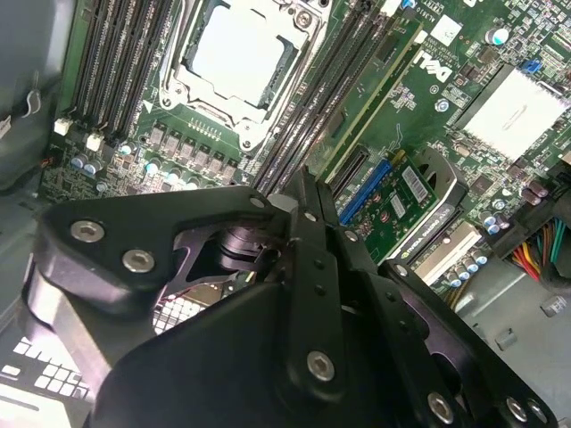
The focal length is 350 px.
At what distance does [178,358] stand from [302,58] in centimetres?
18.3

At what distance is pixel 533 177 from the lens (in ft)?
0.785

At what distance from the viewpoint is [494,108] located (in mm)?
203

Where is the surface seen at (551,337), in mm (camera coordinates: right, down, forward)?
(164, 77, 214)

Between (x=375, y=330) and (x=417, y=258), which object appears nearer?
(x=375, y=330)

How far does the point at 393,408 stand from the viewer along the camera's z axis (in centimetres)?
6.9

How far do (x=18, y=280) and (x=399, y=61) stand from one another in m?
0.242

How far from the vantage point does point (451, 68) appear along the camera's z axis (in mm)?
205

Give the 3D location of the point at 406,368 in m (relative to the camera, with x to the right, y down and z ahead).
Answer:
(0.025, 0.033, 0.073)

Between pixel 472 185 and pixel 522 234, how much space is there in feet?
0.152

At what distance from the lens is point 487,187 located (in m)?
0.244

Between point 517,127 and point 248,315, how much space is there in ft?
0.688

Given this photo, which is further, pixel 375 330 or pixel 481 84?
pixel 481 84

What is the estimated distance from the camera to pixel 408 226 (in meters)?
0.183

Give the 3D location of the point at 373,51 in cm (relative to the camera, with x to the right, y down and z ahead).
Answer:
(5.0, -9.0, 19.9)

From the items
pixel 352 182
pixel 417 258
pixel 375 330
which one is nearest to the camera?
pixel 375 330

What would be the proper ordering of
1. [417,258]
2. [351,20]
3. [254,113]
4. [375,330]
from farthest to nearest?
[417,258] → [254,113] → [351,20] → [375,330]

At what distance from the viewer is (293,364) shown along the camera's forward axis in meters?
0.063

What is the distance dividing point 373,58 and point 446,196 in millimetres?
89

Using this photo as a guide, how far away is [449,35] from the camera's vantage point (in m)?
0.196

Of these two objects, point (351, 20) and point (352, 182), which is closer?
point (351, 20)

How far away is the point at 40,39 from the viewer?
0.626 feet

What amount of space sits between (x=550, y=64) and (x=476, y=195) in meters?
0.089
